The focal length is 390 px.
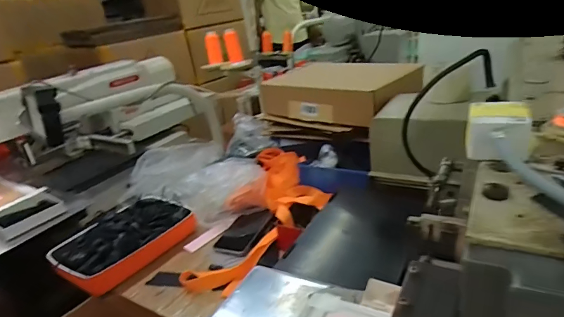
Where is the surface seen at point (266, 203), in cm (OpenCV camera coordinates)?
(-3.6, 10.5, 89.1)

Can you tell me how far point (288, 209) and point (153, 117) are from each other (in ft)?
2.512

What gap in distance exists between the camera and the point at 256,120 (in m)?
1.126

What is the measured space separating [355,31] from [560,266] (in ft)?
5.668

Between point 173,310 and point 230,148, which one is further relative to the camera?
point 230,148

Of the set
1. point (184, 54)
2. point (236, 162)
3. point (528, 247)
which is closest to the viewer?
point (528, 247)

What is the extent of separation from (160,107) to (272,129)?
19.62 inches

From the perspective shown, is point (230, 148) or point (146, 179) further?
point (230, 148)

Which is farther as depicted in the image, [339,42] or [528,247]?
[339,42]

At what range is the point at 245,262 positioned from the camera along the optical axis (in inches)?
28.42

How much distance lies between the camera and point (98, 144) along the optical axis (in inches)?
47.57

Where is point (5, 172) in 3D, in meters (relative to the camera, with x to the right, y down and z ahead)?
(-0.827, 0.041, 1.152)

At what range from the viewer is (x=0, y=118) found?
100.3cm

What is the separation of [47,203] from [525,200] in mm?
964

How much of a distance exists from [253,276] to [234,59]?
889mm

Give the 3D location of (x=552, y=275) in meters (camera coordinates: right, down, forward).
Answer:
(0.139, 0.060, 0.197)

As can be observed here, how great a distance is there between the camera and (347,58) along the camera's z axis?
174.9cm

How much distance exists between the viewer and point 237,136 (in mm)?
1149

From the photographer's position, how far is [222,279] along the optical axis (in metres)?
0.689

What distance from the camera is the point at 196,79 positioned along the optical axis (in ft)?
8.334

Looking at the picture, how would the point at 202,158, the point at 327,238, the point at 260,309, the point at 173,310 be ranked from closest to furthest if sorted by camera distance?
1. the point at 260,309
2. the point at 173,310
3. the point at 327,238
4. the point at 202,158

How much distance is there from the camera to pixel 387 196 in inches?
26.11

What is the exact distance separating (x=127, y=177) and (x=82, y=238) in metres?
0.306
